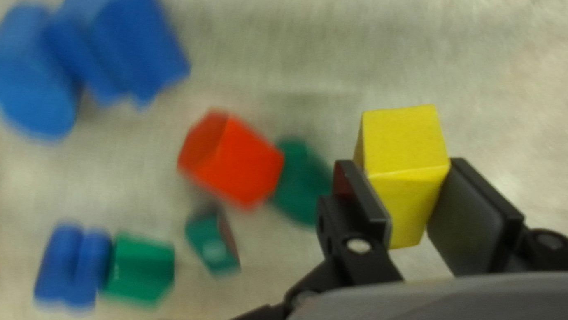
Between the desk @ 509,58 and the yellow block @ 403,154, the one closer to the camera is the yellow block.
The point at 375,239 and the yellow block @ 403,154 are 0.042 m apart.
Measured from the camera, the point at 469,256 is 0.139 m away.
